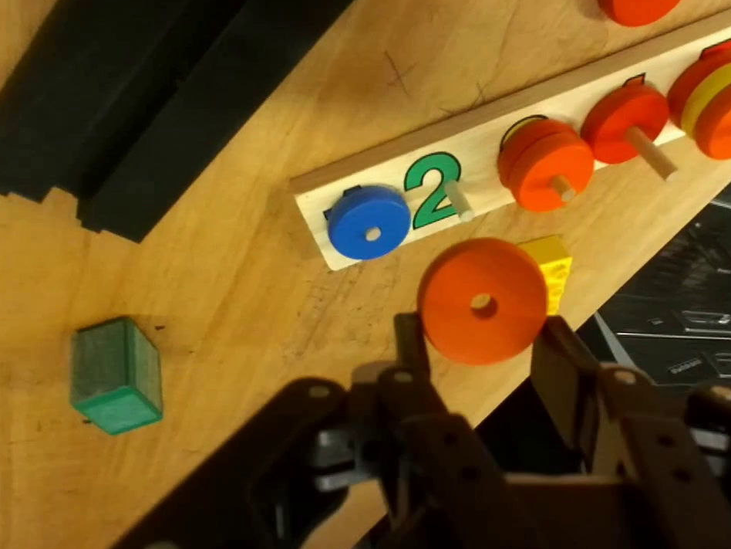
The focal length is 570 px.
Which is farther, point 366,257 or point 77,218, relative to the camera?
point 366,257

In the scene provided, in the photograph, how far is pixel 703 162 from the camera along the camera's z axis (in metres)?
0.313

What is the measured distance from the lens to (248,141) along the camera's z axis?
226mm

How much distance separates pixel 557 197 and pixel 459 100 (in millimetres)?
61

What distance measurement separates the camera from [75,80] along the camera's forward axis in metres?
0.179

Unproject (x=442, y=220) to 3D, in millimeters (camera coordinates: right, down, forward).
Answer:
(37, -26, 272)

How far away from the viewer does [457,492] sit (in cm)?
8.3

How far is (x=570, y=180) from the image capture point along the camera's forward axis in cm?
24.4

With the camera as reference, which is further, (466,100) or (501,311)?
(466,100)

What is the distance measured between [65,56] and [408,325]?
5.15 inches

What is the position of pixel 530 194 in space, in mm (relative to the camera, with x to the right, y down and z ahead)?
(72, -35, 245)

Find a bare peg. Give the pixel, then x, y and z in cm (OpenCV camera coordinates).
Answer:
(459, 201), at (4.1, -3.2, 24.8)

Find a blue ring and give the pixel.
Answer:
(361, 216)

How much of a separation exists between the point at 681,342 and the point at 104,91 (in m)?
1.014

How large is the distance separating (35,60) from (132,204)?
0.191ft

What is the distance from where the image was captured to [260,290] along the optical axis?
293 millimetres

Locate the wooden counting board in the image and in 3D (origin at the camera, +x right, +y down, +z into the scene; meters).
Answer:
[488, 167], at (0.056, -0.048, 0.254)

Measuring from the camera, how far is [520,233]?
317mm

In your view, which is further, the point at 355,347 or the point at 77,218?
the point at 355,347

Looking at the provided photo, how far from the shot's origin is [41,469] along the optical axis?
0.363 m
